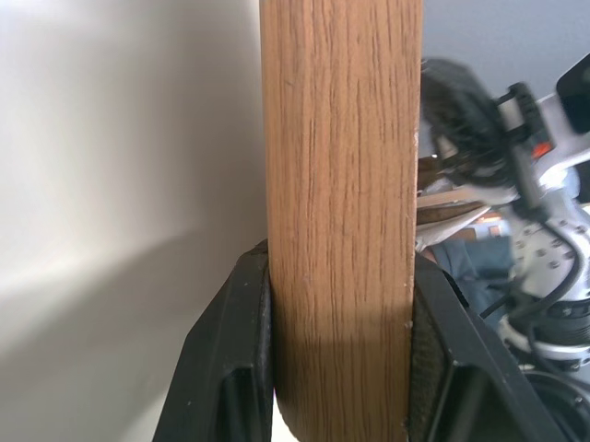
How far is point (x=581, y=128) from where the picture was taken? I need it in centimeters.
17.8 cm
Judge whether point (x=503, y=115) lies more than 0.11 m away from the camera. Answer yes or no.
yes
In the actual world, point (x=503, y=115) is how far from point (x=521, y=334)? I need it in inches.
7.2 in
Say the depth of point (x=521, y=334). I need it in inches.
11.1 in
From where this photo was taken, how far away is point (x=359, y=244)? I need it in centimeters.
6.4 cm
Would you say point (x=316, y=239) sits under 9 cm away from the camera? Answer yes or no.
yes
